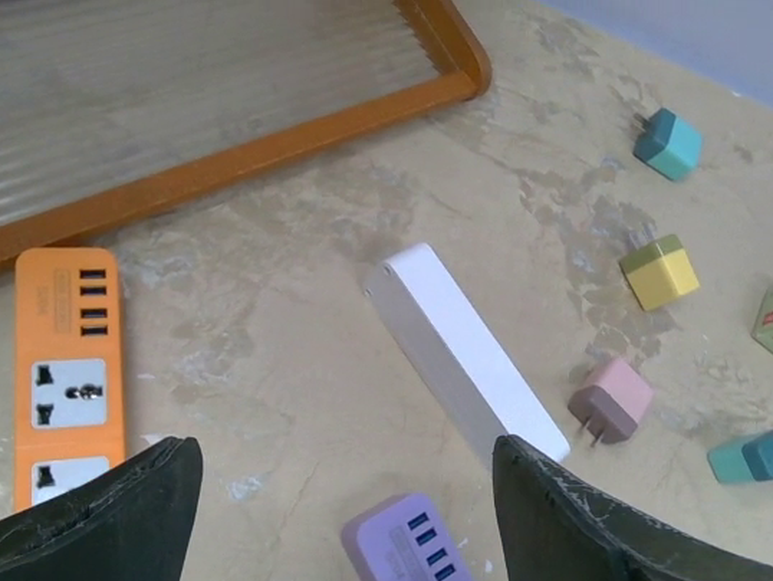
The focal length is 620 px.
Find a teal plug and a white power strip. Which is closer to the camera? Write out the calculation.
Teal plug: pixel (670, 140), depth ≈ 50.0 cm
White power strip: pixel (480, 387), depth ≈ 35.4 cm
Comparison: 35.4 < 50.0
Answer: white power strip
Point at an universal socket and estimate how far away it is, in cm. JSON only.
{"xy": [415, 578], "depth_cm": 32.9}
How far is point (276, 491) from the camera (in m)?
0.350
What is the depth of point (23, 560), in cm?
7.6
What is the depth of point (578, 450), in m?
0.421
